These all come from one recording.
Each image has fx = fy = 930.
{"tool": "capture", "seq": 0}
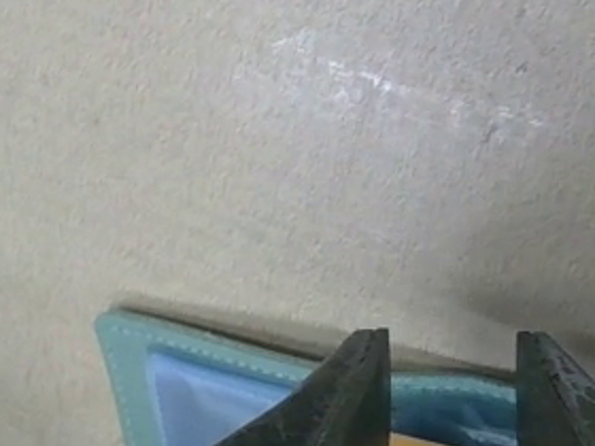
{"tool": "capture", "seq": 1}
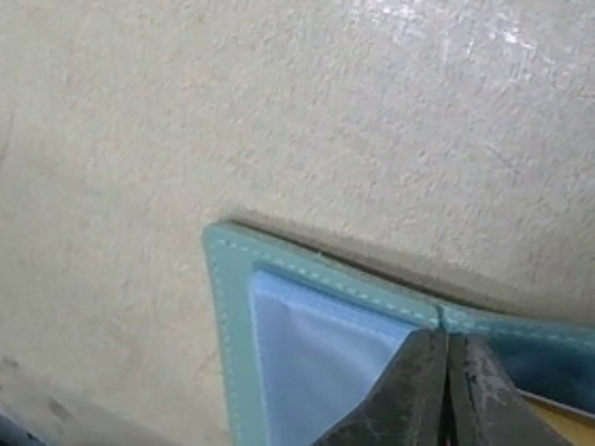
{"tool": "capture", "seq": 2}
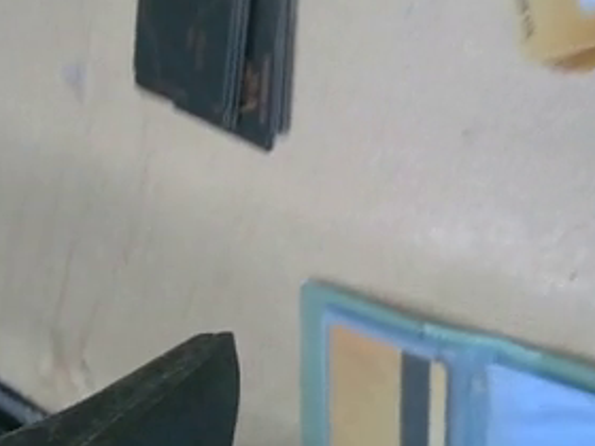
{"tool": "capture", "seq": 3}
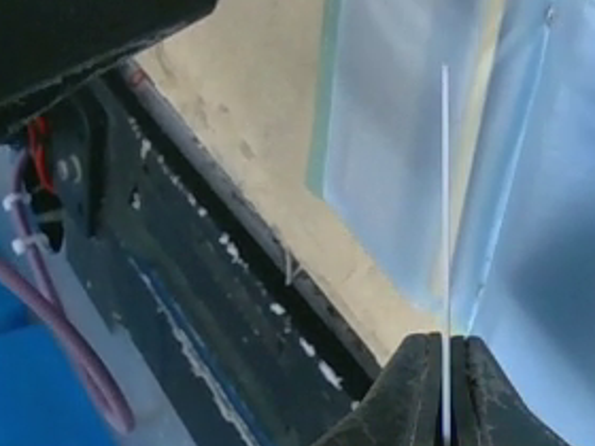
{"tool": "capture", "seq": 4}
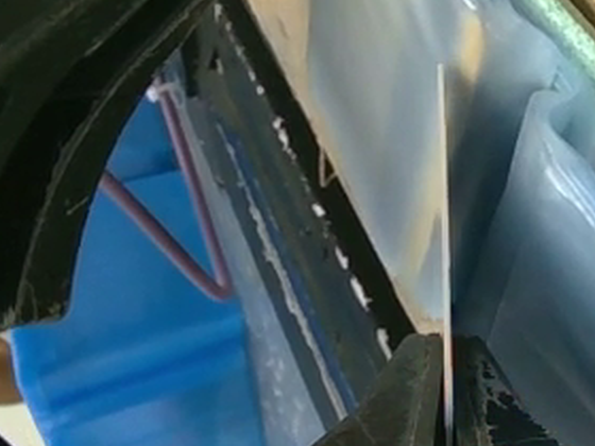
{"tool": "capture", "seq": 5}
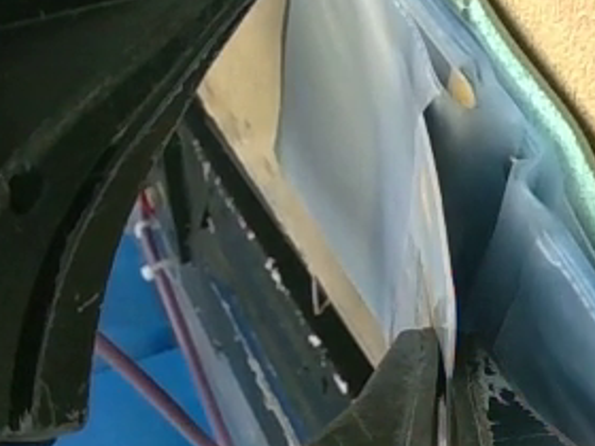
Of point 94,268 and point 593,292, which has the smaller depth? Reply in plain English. Weighing point 94,268 against point 593,292 for camera distance, the nearer is point 593,292.
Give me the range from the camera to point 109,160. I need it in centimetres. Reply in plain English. The range from the camera to point 109,160 is 18.4 centimeters.
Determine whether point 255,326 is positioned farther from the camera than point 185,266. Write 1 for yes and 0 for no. 0
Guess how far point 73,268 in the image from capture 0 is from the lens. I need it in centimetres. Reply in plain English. The camera sees point 73,268 in the image from capture 0 at a depth of 21.1 centimeters.
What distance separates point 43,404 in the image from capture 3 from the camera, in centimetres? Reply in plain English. Looking through the camera, point 43,404 in the image from capture 3 is about 55.3 centimeters away.
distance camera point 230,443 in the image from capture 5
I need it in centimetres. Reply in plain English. From the lens, point 230,443 in the image from capture 5 is about 48.0 centimeters away.
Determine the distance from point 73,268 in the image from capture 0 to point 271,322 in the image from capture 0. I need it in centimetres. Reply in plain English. Measured in 3D, the distance from point 73,268 in the image from capture 0 to point 271,322 in the image from capture 0 is 5.0 centimeters.
